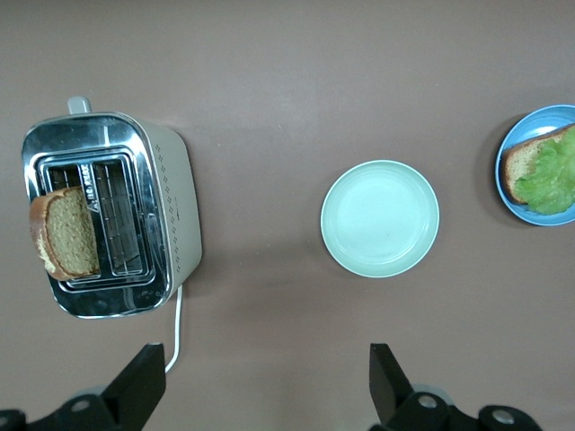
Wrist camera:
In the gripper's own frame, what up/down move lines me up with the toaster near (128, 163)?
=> up by 10.6 centimeters
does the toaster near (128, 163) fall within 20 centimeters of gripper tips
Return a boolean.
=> false
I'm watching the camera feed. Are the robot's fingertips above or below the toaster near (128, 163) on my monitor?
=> below
